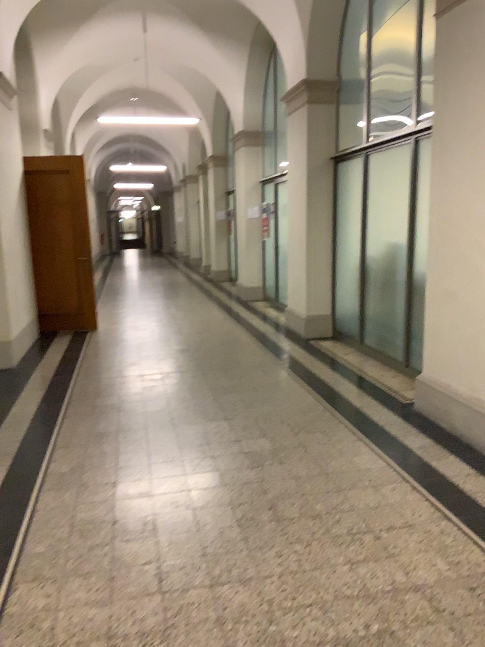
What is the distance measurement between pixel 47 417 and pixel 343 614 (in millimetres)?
2851

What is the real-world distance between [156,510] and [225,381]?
2.15 meters

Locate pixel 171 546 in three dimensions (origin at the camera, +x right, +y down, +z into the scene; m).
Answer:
(-0.32, 1.05, 2.47)

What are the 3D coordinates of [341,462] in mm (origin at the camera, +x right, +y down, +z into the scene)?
(611, 897, 3299)

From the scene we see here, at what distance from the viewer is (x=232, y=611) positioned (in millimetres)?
2057

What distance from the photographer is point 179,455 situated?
342 cm

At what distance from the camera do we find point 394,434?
3.67 metres

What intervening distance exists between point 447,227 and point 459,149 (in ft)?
1.72

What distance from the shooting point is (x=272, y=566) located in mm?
2312

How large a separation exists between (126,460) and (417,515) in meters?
1.73

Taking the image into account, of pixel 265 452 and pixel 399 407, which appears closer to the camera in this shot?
pixel 265 452

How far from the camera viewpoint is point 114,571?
2.30 m

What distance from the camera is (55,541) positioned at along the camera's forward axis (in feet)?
8.28

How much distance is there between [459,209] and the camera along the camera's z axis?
3676mm

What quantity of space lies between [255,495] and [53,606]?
1.17 meters

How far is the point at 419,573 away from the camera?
224 cm

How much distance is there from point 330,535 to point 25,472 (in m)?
1.86

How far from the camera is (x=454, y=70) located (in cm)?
349

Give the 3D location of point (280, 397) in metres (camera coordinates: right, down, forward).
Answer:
(0.33, 0.67, 4.50)
